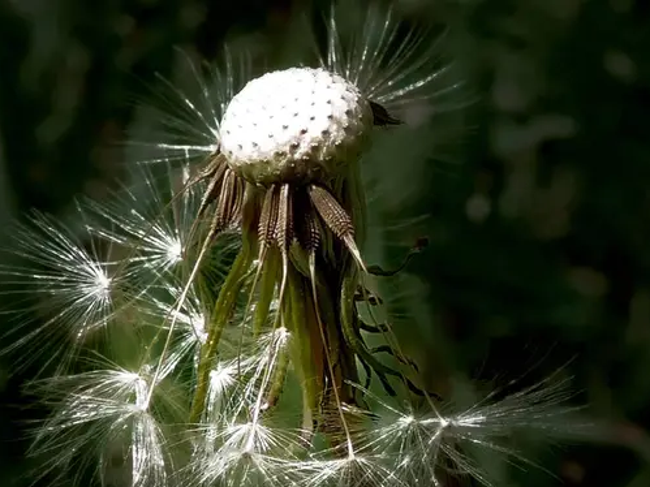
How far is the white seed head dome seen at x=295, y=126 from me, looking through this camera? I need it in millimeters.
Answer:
180 millimeters
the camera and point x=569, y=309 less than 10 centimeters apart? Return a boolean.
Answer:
false
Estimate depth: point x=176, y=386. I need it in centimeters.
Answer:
19.7 centimeters
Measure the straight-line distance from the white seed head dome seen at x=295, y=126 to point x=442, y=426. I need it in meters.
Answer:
0.029 meters
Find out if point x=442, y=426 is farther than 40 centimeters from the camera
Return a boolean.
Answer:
false
